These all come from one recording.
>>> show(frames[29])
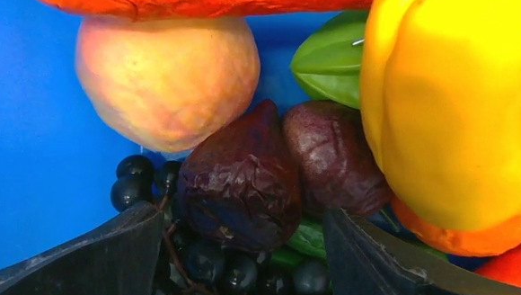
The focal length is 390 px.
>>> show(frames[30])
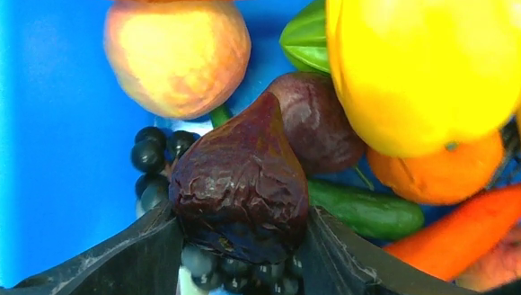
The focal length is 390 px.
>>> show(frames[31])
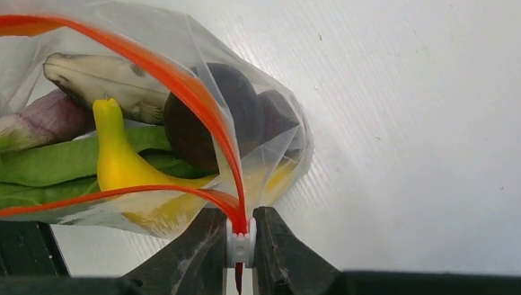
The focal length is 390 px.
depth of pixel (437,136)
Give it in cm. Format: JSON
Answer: {"estimate_cm": 35}
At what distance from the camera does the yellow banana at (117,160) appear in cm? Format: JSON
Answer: {"estimate_cm": 20}
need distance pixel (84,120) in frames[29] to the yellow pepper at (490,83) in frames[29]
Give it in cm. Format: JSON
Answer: {"estimate_cm": 14}
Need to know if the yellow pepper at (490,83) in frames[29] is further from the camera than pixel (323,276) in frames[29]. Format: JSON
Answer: {"estimate": false}
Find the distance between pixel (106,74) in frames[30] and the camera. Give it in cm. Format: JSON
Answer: {"estimate_cm": 19}
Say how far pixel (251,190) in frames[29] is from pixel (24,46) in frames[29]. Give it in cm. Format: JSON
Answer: {"estimate_cm": 8}
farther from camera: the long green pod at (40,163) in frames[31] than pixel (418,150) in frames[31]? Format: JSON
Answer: {"estimate": false}
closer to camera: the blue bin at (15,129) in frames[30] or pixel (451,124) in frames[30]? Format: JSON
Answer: {"estimate": "blue bin at (15,129) in frames[30]"}
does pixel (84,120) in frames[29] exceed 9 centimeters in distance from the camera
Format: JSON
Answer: {"estimate": true}
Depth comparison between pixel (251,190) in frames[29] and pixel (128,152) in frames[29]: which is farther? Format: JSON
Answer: {"estimate": "pixel (128,152) in frames[29]"}
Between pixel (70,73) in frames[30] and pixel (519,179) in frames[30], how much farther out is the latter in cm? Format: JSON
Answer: {"estimate_cm": 7}
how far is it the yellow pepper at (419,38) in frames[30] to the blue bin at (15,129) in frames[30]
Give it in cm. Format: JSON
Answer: {"estimate_cm": 14}
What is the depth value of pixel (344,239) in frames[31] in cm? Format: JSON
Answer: {"estimate_cm": 34}
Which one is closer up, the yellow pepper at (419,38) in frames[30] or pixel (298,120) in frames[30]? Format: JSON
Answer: {"estimate": "yellow pepper at (419,38) in frames[30]"}
